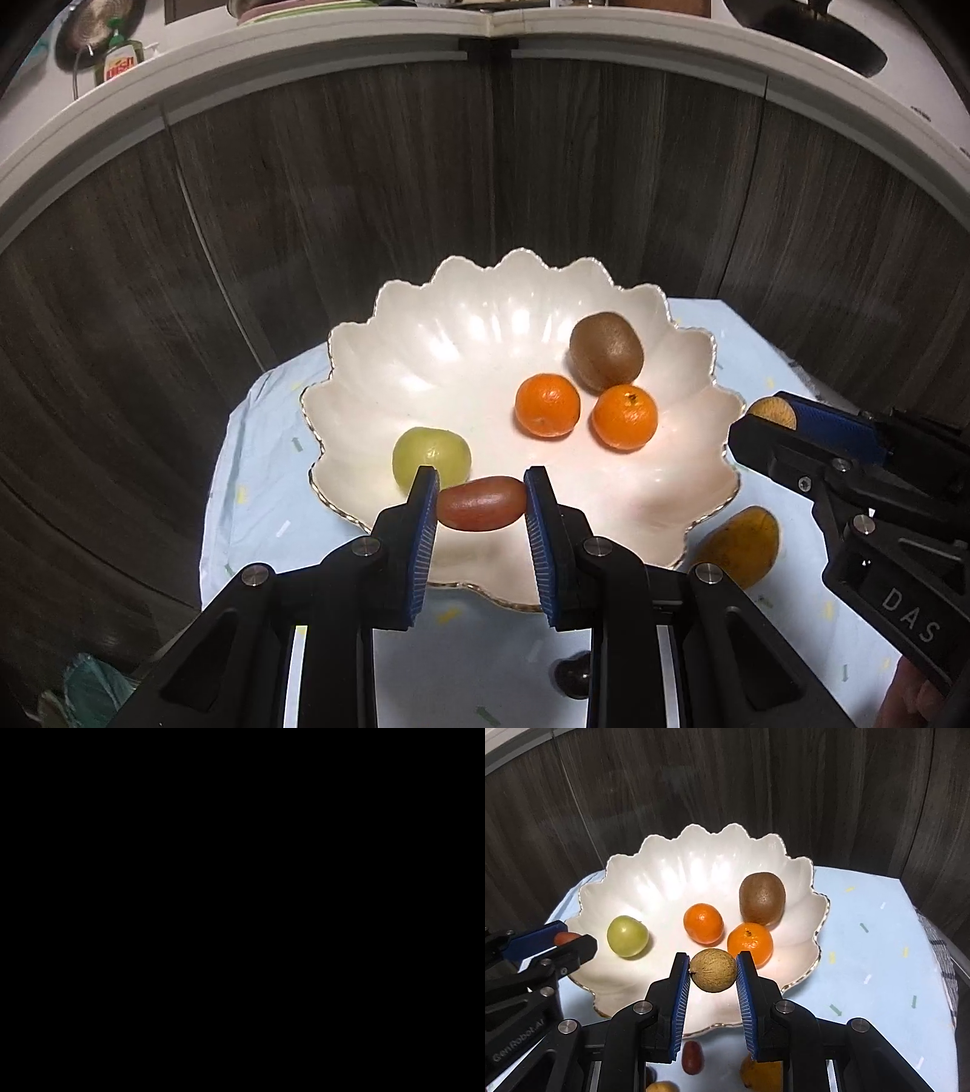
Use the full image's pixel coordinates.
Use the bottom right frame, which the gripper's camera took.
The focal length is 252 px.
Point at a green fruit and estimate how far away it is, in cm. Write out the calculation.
Position in the image: (627, 936)
Edges: (608, 927), (646, 949)
Size in pixels = sqrt((646 - 608)**2 + (949 - 927)**2) = 44 px
Physical size ~ 4.9 cm
Distance from the camera = focal length * physical size / size in pixels = 252 * 4.9 / 44 = 28.1 cm
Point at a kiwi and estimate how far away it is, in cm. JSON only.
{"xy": [763, 899], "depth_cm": 26.0}
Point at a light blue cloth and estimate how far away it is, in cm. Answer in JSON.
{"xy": [872, 947], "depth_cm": 24.7}
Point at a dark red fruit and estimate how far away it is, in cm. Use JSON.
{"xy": [692, 1057], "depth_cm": 18.7}
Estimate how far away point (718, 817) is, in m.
0.580
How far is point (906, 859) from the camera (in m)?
0.311
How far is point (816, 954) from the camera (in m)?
0.187
